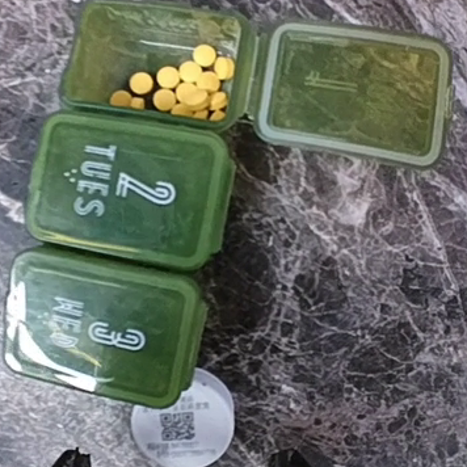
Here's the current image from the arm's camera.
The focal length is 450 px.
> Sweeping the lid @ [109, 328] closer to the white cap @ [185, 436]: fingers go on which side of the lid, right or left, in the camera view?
left
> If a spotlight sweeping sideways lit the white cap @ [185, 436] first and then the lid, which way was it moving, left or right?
left
